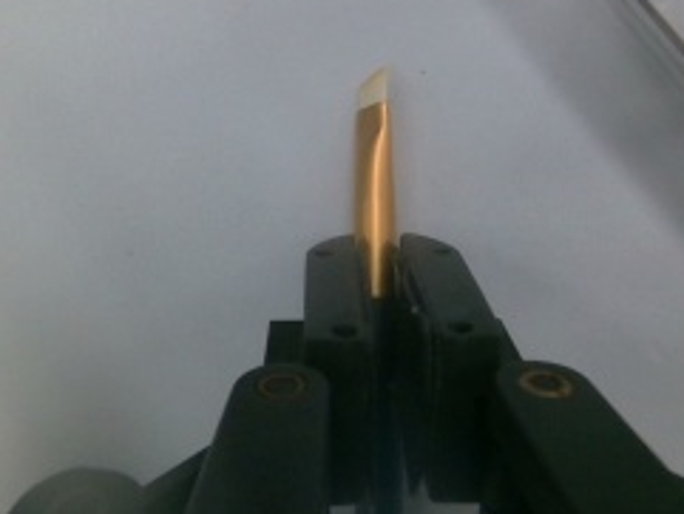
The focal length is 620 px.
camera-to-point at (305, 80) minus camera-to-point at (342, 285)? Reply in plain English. The point at (305, 80) sits 3 cm further back.
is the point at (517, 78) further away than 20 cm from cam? No
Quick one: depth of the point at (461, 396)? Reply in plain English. The depth is 7 cm.
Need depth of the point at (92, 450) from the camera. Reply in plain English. 11 cm, roughly.
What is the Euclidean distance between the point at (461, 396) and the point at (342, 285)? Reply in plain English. My estimate is 2 cm.
